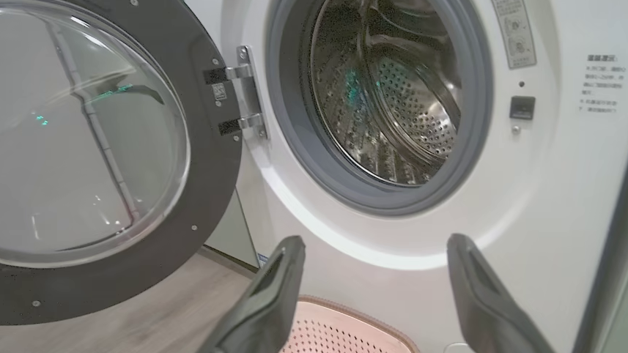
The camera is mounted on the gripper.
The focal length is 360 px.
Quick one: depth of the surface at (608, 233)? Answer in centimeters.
approximately 31.1 centimeters
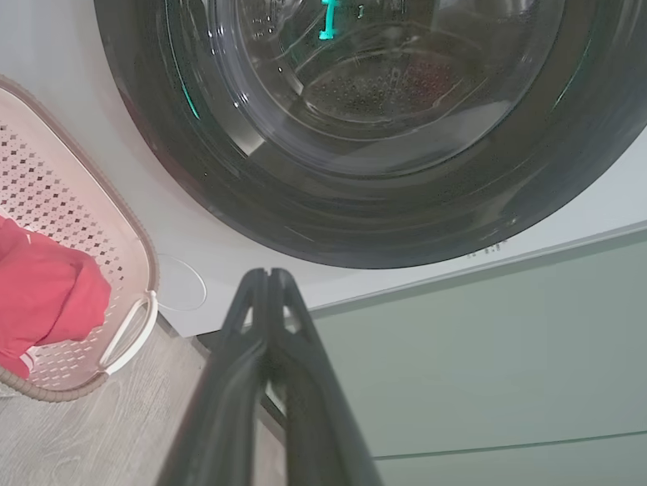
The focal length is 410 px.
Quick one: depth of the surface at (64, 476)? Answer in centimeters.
approximately 45.5 centimeters
